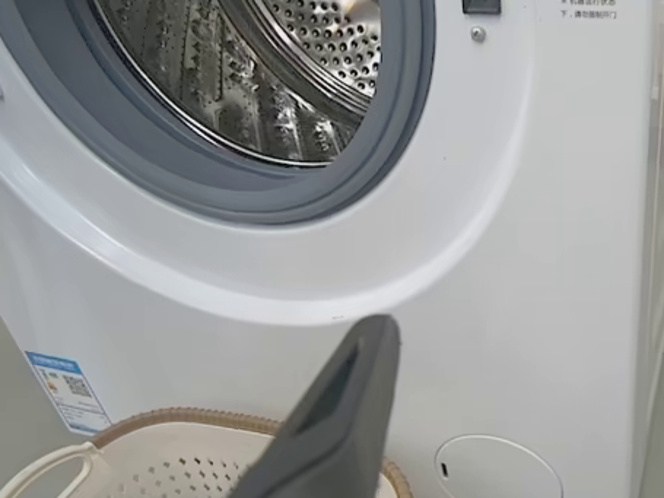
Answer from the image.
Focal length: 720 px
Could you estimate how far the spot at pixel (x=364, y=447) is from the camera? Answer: 8.7 cm
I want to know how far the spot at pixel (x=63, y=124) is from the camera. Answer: 56.3 cm
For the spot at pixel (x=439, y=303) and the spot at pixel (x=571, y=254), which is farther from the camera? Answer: the spot at pixel (x=439, y=303)
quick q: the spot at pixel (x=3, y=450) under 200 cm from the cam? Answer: yep
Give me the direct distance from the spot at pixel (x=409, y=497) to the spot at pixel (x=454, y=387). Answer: 7.9 cm
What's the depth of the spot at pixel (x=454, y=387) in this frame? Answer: 51.6 cm
